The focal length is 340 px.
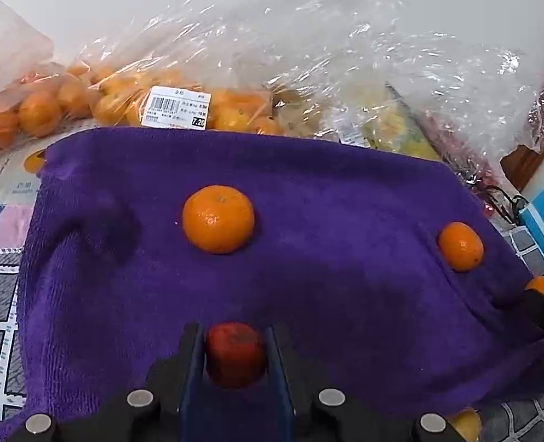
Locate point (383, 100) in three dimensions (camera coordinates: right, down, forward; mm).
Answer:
(113, -121, 310)

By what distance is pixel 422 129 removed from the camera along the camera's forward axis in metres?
0.32

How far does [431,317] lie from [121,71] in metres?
0.31

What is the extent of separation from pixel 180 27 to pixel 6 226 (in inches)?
8.09

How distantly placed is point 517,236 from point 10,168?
51.3cm

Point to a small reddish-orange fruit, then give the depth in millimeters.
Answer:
(235,354), 104 millimeters

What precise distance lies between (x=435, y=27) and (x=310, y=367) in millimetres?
443

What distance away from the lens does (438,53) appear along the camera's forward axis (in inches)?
10.93

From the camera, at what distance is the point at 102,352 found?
114 millimetres

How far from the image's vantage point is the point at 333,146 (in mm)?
265

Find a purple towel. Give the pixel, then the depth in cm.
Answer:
(321, 219), 24.5 cm

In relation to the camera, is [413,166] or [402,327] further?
[413,166]

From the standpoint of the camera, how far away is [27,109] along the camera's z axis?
216 mm

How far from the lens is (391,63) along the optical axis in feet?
0.99

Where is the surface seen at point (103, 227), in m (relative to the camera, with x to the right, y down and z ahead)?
(-0.084, 0.002, 0.154)

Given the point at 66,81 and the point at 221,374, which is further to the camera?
the point at 66,81

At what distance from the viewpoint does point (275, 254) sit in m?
0.21

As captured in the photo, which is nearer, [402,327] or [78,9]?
[402,327]

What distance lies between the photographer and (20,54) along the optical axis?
16.4cm
